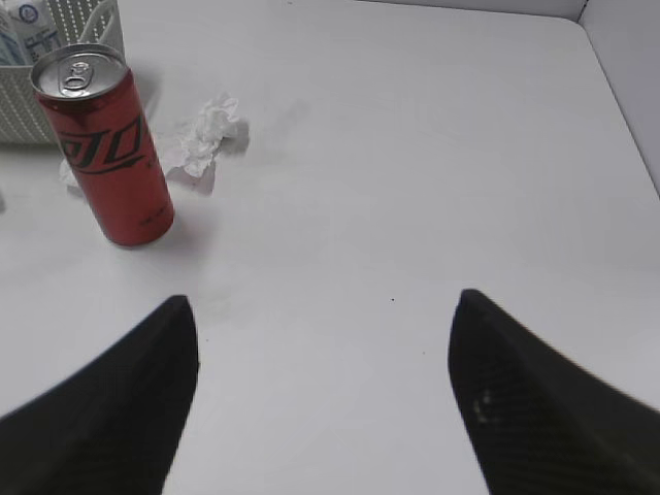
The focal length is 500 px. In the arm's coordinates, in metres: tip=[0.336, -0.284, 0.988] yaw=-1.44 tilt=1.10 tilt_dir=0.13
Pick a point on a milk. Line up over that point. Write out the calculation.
Milk: pixel (26, 23)
Where the gripper would land: below the image
Offset right in the image ≈ -0.229 m
Offset up in the image ≈ 0.326 m
Image right, in the arm's axes = (cos(yaw), sin(yaw)) = (cos(-1.44), sin(-1.44)) = (0.130, -0.991)
Image up, in the arm's axes = (-sin(yaw), cos(yaw)) = (0.991, 0.130)
Move = offset right × image right + offset up × image up = -0.229 × (0.130, -0.991) + 0.326 × (0.991, 0.130) = (0.293, 0.269) m
Target = tip + move = (0.336, -0.284) + (0.293, 0.269) = (0.629, -0.015) m
Distance to move = √(0.293² + 0.269²) = 0.398 m
Lined up before moving (within 0.02 m)? 0.398 ≥ 0.02, so no
